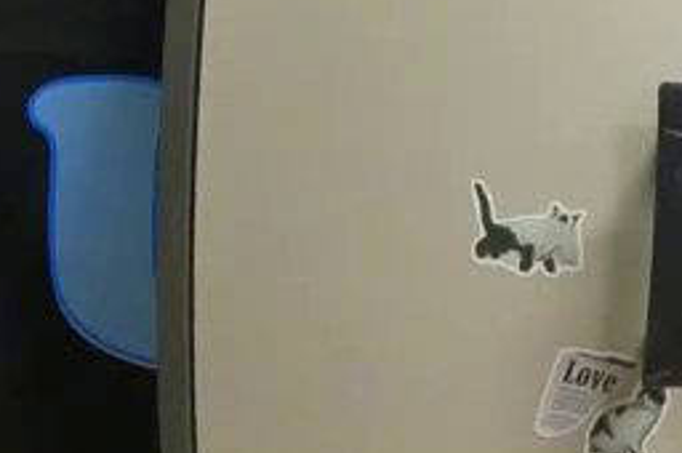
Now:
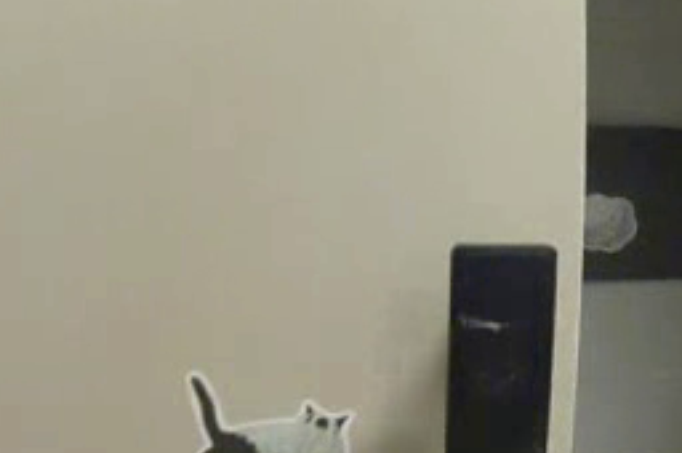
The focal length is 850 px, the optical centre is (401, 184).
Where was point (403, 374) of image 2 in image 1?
[625, 180]
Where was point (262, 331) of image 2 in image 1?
[527, 153]
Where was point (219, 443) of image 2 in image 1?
[490, 233]
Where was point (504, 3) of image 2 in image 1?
out of view
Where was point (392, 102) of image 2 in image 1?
[614, 2]
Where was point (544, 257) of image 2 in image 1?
out of view
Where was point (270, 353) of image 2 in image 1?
[532, 168]
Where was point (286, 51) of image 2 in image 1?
out of view
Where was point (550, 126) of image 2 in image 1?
out of view
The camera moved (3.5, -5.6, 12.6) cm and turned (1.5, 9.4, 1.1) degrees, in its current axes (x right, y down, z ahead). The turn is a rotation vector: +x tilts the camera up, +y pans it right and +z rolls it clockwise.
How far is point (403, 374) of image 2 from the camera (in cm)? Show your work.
Match in image 1: (625, 180)
Lens distortion: too large to triangulate
Estimated depth ~ 25.3 cm
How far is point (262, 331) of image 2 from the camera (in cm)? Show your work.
Match in image 1: (527, 153)
Lens distortion: too large to triangulate
Estimated depth ~ 24.9 cm
